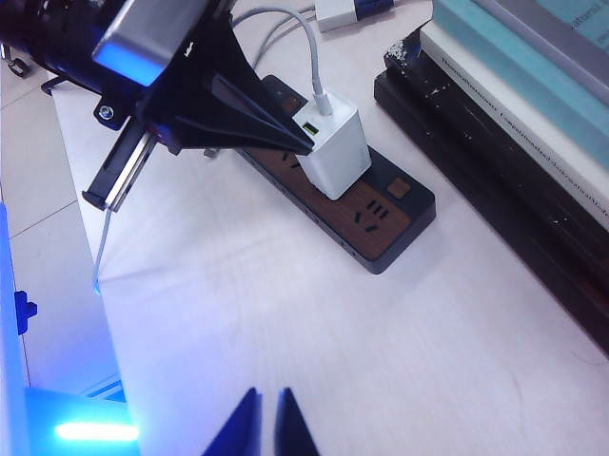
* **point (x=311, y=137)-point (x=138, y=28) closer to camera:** point (x=138, y=28)
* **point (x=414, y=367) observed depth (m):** 0.305
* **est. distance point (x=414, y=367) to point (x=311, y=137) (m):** 0.174
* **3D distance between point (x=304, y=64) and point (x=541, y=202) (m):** 0.260
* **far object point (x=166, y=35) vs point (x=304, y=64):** point (x=304, y=64)
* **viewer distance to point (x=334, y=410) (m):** 0.307
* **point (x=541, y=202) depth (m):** 0.280
